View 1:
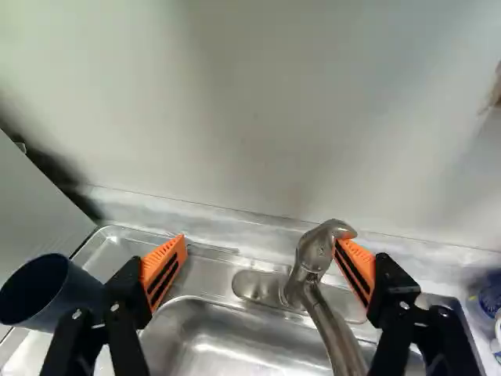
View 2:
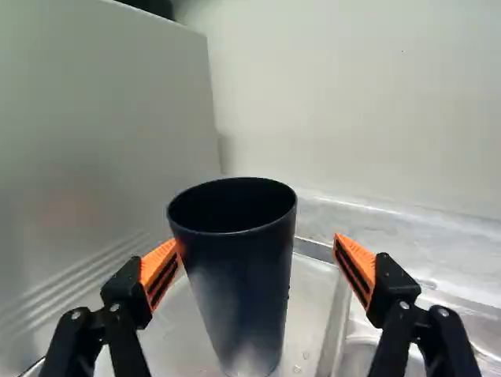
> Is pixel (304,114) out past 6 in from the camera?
yes
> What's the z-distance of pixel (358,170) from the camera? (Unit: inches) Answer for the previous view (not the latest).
Maybe 10.4 in.
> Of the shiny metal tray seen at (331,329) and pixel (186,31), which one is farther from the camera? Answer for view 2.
Pixel (186,31) is the farther one.
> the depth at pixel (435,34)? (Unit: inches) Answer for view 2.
I'd estimate 7.8 in.
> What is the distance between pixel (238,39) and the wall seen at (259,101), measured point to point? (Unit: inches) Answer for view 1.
The distance is about 2.4 in.
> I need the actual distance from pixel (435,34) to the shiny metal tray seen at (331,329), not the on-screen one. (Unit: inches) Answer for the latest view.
I'd say 13.5 in.
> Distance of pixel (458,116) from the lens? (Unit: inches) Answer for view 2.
Its depth is about 8.3 in.
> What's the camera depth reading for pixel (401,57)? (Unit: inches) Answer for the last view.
About 8.7 in.
